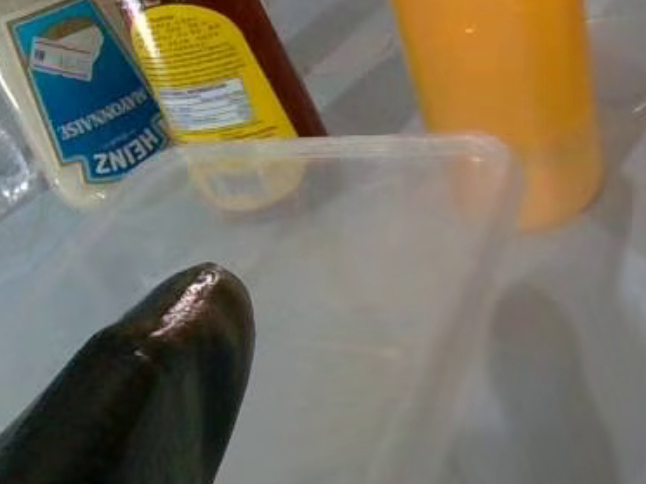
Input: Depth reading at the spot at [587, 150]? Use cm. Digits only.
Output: 19.7
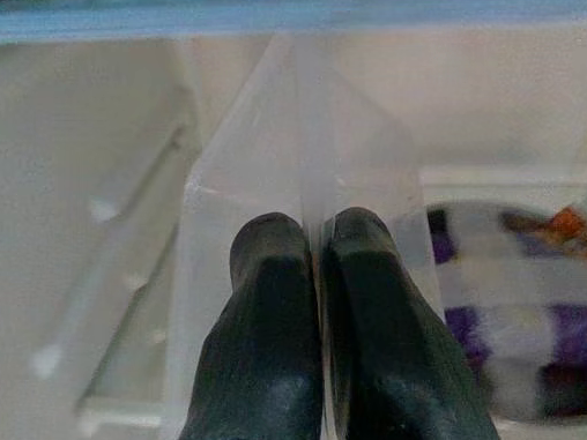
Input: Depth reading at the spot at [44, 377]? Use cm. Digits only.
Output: 24.6
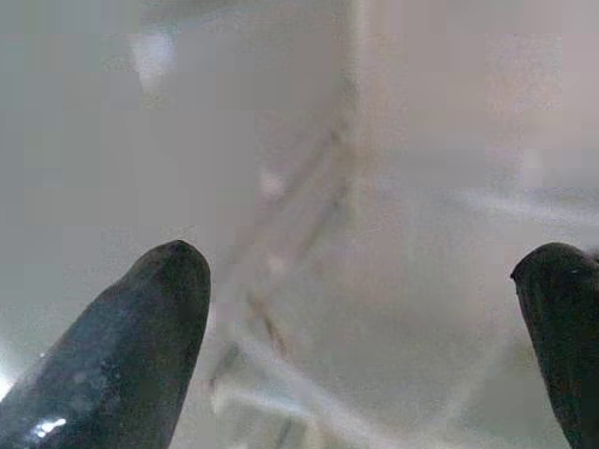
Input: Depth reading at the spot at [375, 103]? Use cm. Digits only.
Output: 38.5
